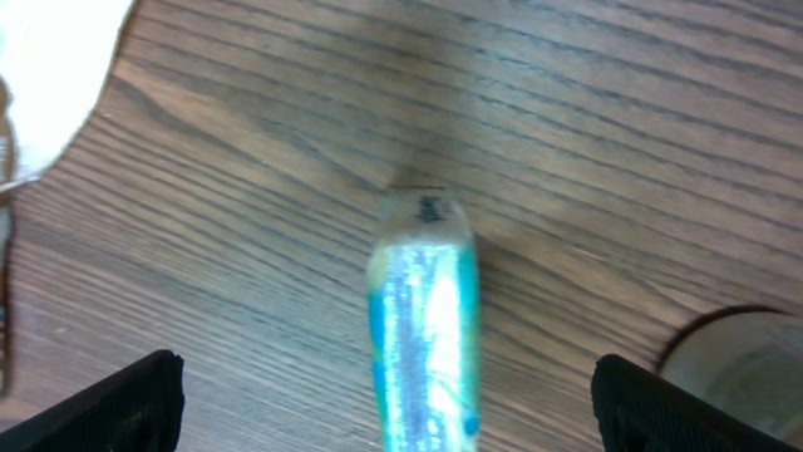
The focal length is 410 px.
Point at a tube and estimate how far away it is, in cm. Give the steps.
Location: (424, 289)
Opposite edges: (369, 318), (479, 318)
Size in pixels = 479 - 369 = 110 px
True size ≈ 2.9 cm
Depth = focal length · true size / size in pixels = 410 · 2.9 / 110 = 10.8 cm
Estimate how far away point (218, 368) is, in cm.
17.5
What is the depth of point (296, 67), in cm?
13.7
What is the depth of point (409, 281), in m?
0.101
